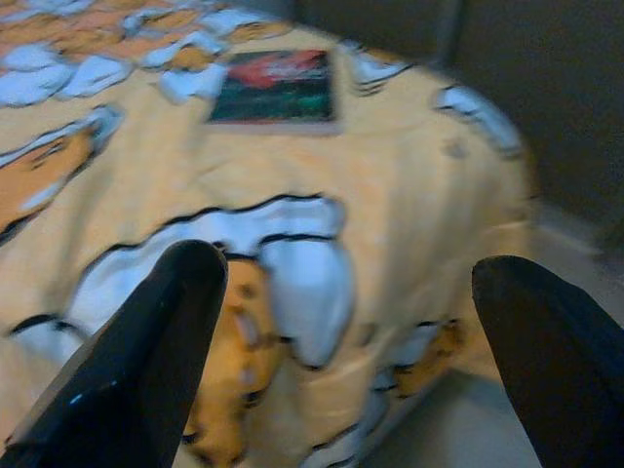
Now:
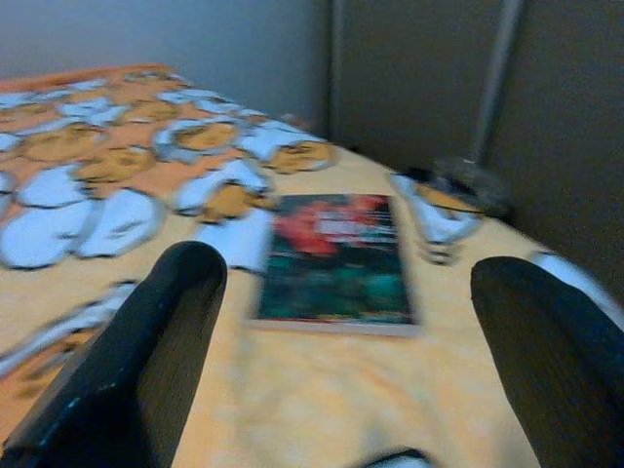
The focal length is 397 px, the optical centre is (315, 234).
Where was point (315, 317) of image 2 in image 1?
[255, 121]
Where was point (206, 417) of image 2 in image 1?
[166, 170]
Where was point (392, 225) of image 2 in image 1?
[324, 69]
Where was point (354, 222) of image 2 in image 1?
[293, 68]
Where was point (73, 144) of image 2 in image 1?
[41, 29]
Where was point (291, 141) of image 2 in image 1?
[245, 22]
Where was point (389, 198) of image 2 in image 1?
[326, 53]
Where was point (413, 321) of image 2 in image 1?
[332, 121]
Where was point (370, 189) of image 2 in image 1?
[310, 47]
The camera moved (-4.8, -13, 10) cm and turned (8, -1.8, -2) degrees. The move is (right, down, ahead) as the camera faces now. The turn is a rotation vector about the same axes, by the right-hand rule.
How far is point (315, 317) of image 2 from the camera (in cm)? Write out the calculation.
In image 1: (255, 121)
Lens distortion: small
Corrected for the turn = (255, 121) rotated by (-8, 1.8, 2) degrees = (272, 178)
Shift in y = 178 − 317 = -139 px
Pixels from centre = 178 − 234 = -56 px
Depth = (focal length × move down − pixels from centre × move ahead) / shift = (397 × (-13) − (-56) × 10) / (-139) = (-5161 − (-560)) / (-139) = -4601 / (-139) = 33.1 cm
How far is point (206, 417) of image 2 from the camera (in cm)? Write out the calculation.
In image 1: (166, 170)
Lens distortion: small
Corrected for the turn = (166, 170) rotated by (-8, 1.8, 2) degrees = (183, 222)
Shift in y = 222 − 417 = -195 px
Pixels from centre = 222 − 234 = -12 px
Depth = (focal length × move down − pixels from centre × move ahead) / shift = (397 × (-13) − (-12) × 10) / (-195) = (-5161 − (-120)) / (-195) = -5041 / (-195) = 25.9 cm
